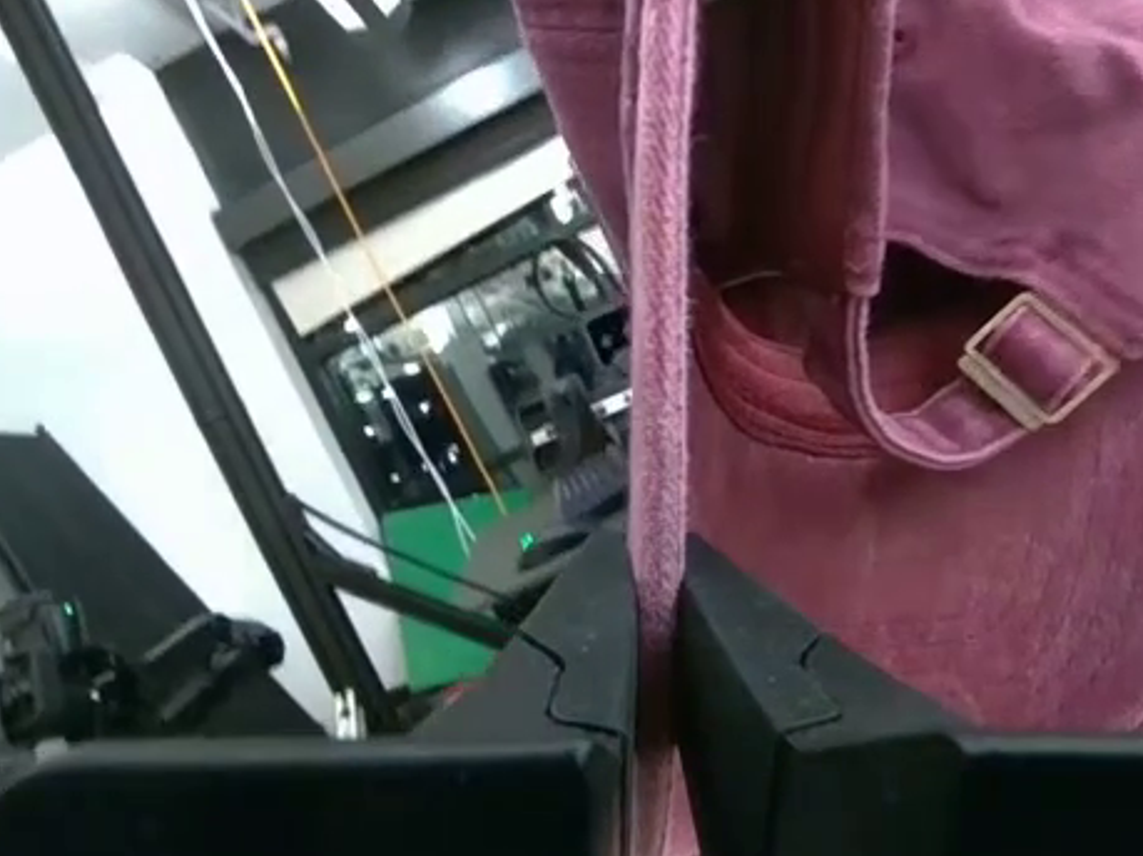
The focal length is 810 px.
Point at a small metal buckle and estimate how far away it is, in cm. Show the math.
Pixel: (979, 369)
Edges: (991, 318), (1077, 404)
Apparent span = √((1077 − 991)² + (404 − 318)²) = 122 px
Actual span ≈ 2.4 cm
Depth = focal length × actual span / apparent span = 810 × 2.4 / 122 = 15.9 cm
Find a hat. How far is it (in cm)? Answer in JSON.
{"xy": [947, 185], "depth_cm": 16.4}
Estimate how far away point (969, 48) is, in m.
0.158
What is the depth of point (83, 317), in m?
3.013
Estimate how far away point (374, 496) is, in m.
3.771
